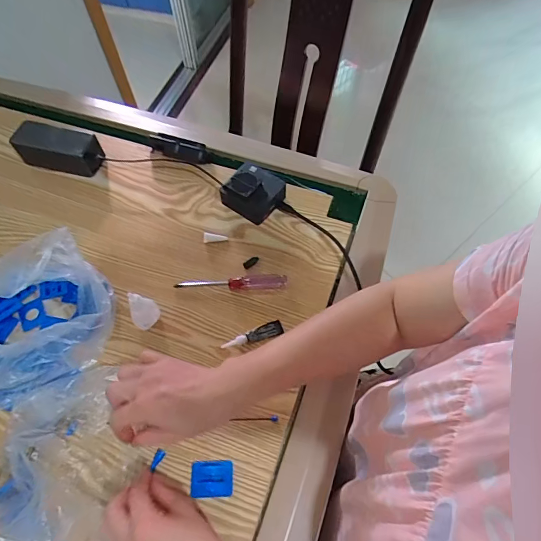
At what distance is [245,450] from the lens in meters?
0.43

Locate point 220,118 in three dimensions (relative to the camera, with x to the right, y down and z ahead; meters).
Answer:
(-0.234, -0.715, 1.837)

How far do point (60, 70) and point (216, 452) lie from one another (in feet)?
4.31

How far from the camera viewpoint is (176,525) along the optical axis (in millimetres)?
323

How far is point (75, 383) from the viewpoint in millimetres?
430

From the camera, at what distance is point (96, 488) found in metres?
0.41

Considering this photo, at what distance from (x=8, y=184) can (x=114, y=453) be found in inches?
18.54

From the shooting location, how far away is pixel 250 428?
0.44 metres

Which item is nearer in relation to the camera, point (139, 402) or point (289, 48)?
point (139, 402)

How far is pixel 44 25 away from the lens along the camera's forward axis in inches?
44.58

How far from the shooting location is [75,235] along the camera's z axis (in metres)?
0.57

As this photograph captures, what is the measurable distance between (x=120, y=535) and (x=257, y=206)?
1.377 ft

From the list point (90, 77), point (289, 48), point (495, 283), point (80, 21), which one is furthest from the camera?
point (90, 77)

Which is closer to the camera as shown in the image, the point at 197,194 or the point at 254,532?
the point at 254,532

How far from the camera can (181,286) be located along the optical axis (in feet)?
1.73

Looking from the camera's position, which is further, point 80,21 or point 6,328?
point 80,21

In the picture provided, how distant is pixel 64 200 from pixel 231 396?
1.447 feet

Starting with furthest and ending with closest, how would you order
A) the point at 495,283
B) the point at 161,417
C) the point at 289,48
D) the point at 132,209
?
the point at 289,48, the point at 132,209, the point at 161,417, the point at 495,283

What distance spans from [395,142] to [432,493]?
4.445 ft

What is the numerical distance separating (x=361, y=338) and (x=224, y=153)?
41.7 cm

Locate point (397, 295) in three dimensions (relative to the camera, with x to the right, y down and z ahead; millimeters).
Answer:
(130, 26, 399)

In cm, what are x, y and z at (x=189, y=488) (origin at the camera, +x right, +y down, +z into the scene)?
(-8.7, 23.5, 41.2)

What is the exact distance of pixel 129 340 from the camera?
498 millimetres
